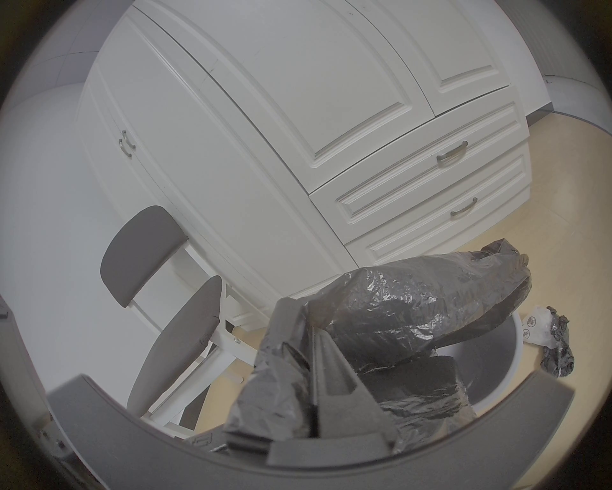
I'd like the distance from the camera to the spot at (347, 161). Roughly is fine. It's 0.38m away.
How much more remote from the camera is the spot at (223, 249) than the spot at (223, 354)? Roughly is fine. Approximately 0.32m.
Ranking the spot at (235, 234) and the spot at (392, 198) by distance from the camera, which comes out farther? Probably the spot at (235, 234).
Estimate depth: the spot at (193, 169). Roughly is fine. That's 0.41m.
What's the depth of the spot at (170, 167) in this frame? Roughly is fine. Its depth is about 0.41m.
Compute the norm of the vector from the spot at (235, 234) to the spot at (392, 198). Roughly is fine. They're about 0.49m apart.
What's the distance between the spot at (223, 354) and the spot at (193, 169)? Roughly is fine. ~0.50m
